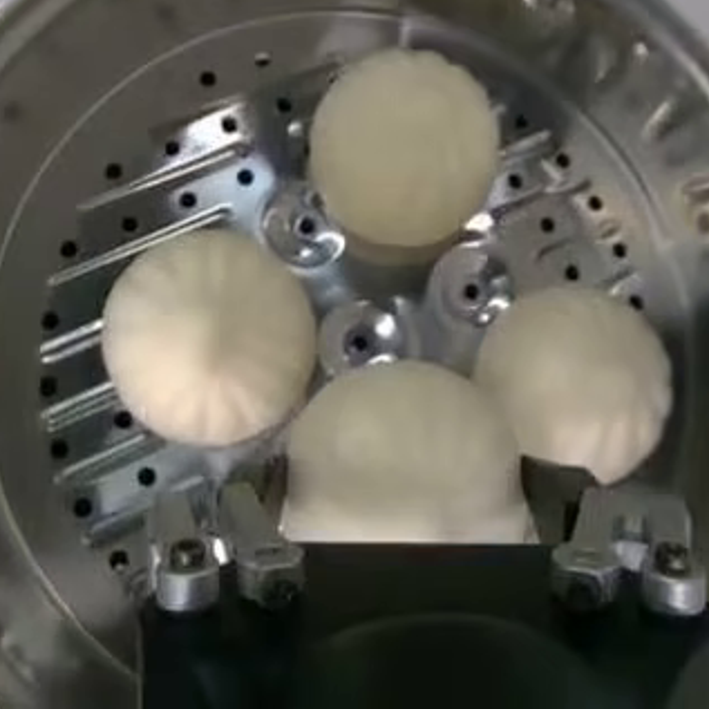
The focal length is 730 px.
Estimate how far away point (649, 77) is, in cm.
26.9
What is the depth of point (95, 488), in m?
0.269
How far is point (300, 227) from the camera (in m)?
0.299
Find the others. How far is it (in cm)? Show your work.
Position in the image: (209, 336)
Opposite edges: (161, 244), (257, 436)
Span in pixels = sqrt((257 - 161)^2 + (436 - 244)^2) = 215 px
Physical span: about 7.5 cm
Distance from the camera = focal length * physical span / span in pixels = 730 * 7.5 / 215 = 25.5 cm
